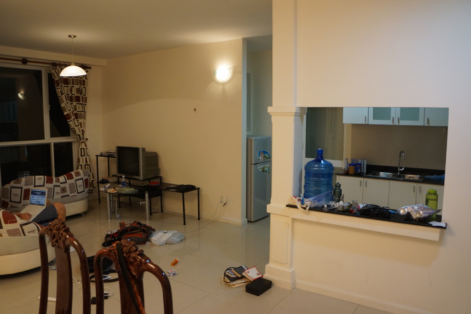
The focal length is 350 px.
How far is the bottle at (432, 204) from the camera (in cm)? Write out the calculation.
Opposite edges: (432, 188), (430, 220)
Real span ≈ 24.5 cm
Apparent span = √((432 − 430)² + (220 − 188)²) = 32 px
Distance from the camera = focal length × real span / apparent span = 350 × 24.5 / 32 = 268.0 cm
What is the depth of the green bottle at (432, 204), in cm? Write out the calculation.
Opposite edges: (431, 188), (431, 220)
Real span ≈ 24.8 cm
Apparent span = 220 − 188 = 32 px
Distance from the camera = focal length × real span / apparent span = 350 × 24.8 / 32 = 271.2 cm
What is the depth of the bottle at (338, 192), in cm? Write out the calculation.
Opposite edges: (337, 181), (337, 202)
Real span ≈ 19.2 cm
Apparent span = 202 − 181 = 21 px
Distance from the camera = focal length × real span / apparent span = 350 × 19.2 / 21 = 320.0 cm
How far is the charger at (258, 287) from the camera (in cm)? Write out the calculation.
Opposite edges: (248, 293), (269, 279)
Real span ≈ 22.6 cm
Apparent span = √((269 − 248)² + (293 − 279)²) = 25 px
Distance from the camera = focal length × real span / apparent span = 350 × 22.6 / 25 = 316.4 cm
